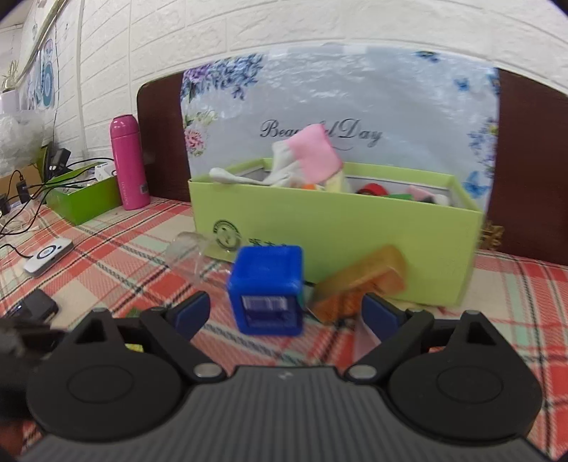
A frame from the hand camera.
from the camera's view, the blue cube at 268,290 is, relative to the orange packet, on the left.
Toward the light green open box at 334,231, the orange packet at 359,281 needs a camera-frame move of 0.01 meters left, 0.04 meters up and 0.03 meters forward.
